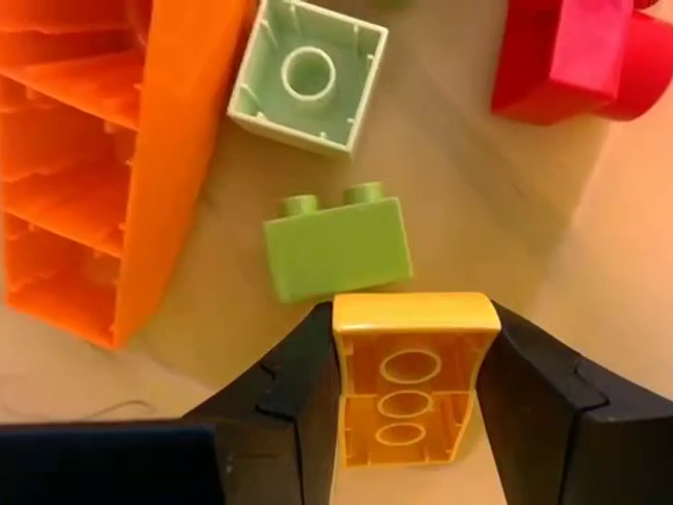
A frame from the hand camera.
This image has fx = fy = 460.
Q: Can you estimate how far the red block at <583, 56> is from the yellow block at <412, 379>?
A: roughly 3.3 in
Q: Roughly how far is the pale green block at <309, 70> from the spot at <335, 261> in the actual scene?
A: Looks like 2.0 in.
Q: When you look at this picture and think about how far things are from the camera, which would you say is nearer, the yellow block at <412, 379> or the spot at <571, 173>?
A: The yellow block at <412, 379> is closest.
